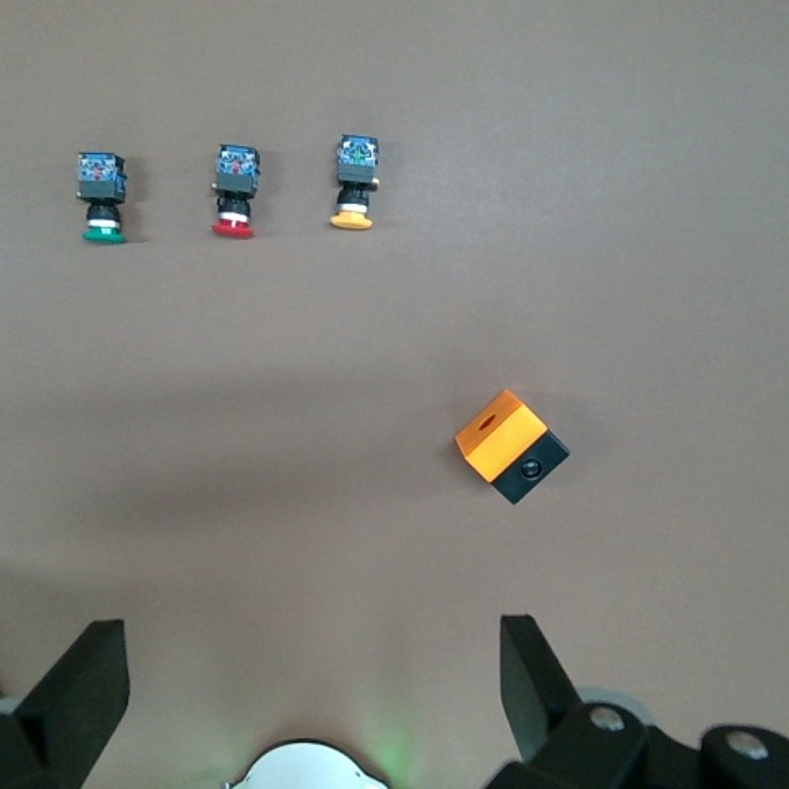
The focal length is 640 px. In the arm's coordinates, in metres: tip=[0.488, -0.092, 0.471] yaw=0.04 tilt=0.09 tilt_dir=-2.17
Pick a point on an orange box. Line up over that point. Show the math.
Orange box: pixel (508, 447)
Going straight down, the gripper lands at: (364, 368)
Gap right in the picture ~ 0.131 m
Gap up in the picture ~ -0.062 m
Picture right, in the arm's axes = (cos(yaw), sin(yaw)) = (cos(0.04), sin(0.04)) = (0.999, 0.040)
Picture up, in the arm's axes = (-sin(yaw), cos(yaw)) = (-0.040, 0.999)
Move = gap right * picture right + gap up * picture up = 0.131 * (0.999, 0.040) + (-0.062) * (-0.040, 0.999) = (0.133, -0.057) m
Goal = tip + move = (0.488, -0.092) + (0.133, -0.057) = (0.621, -0.149) m
Distance to move = sqrt(0.133**2 + (-0.057)**2) = 0.145 m
Lined up before the move (within 0.02 m)? 0.145 >= 0.02, so no
